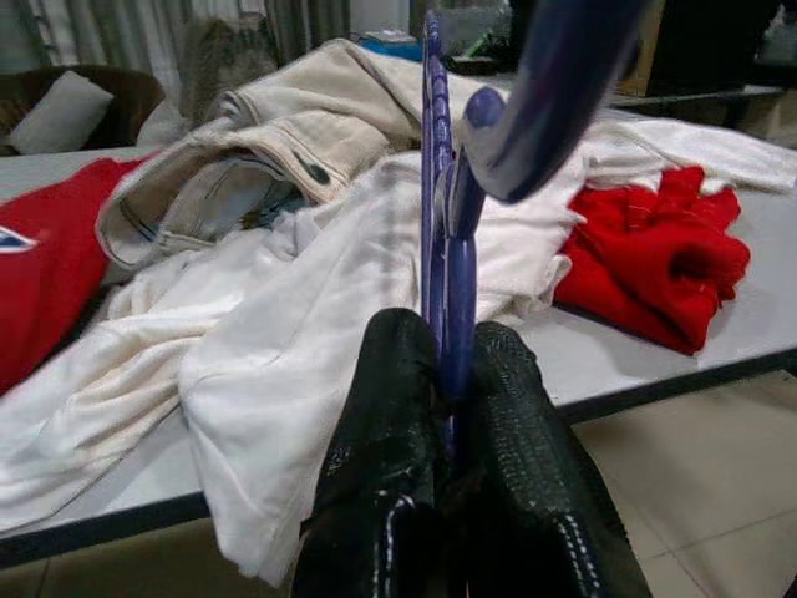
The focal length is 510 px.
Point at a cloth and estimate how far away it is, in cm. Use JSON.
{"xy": [656, 262], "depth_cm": 28.3}
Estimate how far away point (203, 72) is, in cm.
130.0
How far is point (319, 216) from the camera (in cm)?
29.6
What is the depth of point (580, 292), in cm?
31.0
